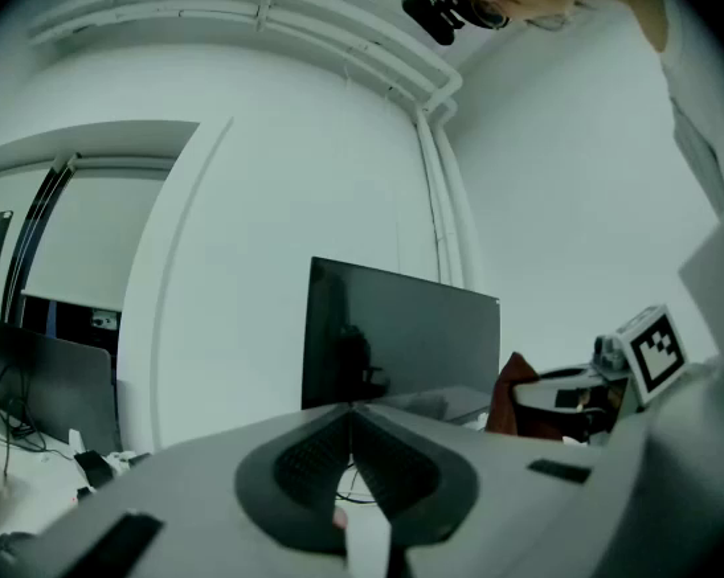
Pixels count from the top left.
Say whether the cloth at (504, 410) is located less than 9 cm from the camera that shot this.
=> No.
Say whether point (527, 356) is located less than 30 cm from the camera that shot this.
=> No.
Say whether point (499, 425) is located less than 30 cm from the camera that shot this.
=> Yes.
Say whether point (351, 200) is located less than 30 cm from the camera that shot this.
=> No.
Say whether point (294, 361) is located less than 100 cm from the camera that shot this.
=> Yes.
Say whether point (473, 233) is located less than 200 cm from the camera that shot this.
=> Yes.
